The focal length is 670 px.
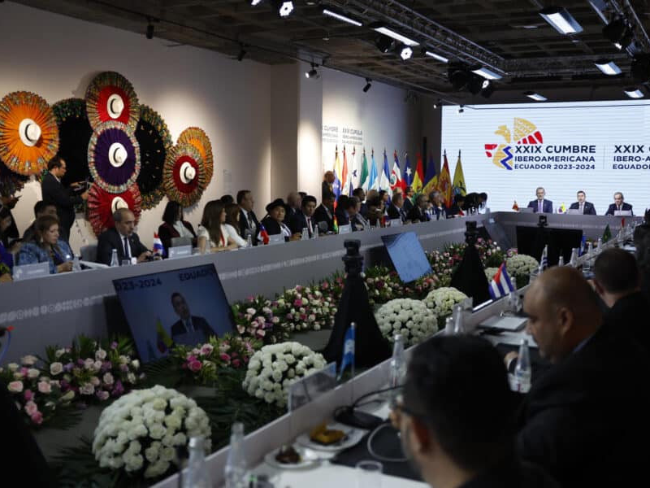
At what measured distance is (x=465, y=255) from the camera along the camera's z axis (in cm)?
534

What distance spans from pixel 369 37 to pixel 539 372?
7407mm

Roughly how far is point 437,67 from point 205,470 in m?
11.0

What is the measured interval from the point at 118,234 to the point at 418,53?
21.6 feet

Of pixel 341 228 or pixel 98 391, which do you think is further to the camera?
pixel 341 228

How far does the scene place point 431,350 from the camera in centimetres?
115

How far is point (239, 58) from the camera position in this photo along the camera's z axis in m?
8.81

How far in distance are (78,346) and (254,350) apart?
96 centimetres

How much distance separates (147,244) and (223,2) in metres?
3.20

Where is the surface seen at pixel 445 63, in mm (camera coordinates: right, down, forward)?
(2019, -3010, 11156)

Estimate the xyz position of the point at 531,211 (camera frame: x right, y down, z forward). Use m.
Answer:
(3.50, -0.54, 11.27)

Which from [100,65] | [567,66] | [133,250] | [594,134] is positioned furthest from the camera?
[594,134]

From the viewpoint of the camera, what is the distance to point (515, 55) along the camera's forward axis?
1106 cm

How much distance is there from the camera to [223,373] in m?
3.55

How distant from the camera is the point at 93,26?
7.70 metres

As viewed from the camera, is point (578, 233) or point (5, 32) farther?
point (578, 233)

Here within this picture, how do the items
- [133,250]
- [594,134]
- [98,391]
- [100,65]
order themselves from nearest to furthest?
[98,391] → [133,250] → [100,65] → [594,134]

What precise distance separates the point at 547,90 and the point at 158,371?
12430 mm

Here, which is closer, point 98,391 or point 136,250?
point 98,391

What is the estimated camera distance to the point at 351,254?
11.1ft

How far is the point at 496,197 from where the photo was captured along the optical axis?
14.2 metres

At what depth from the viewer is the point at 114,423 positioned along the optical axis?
6.97 ft

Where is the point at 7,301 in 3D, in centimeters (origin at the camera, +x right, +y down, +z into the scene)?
(-156, 28, 333)
